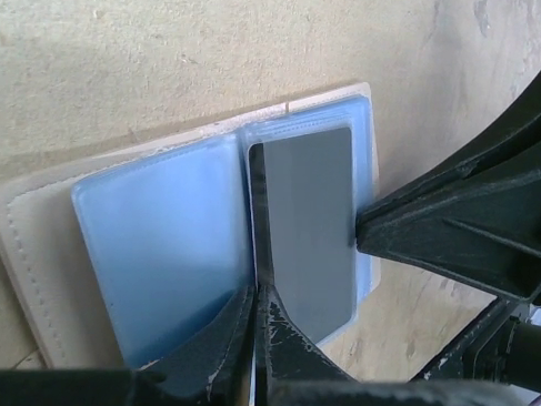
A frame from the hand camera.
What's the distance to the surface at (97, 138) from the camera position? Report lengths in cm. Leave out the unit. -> 11.2
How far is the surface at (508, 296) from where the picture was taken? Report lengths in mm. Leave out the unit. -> 181
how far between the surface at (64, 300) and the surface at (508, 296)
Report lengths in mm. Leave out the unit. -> 171
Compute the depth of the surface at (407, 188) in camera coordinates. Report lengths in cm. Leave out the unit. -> 18.3
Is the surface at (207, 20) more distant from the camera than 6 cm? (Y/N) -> Y
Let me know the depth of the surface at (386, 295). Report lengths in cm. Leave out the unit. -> 24.2
